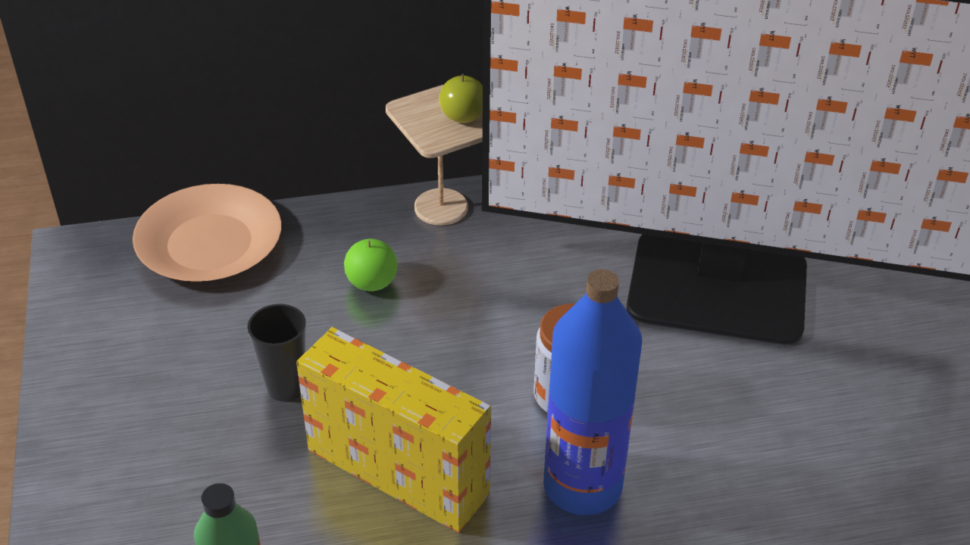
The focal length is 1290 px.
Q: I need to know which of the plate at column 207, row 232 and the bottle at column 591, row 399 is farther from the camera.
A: The plate.
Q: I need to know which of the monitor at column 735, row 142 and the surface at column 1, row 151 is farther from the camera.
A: The surface at column 1, row 151.
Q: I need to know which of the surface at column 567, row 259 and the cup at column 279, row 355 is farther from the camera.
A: The surface at column 567, row 259.
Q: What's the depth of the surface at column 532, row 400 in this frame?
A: 5.0 ft.
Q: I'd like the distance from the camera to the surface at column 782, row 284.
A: 5.4 ft.
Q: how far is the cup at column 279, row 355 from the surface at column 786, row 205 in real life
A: 2.0 ft.
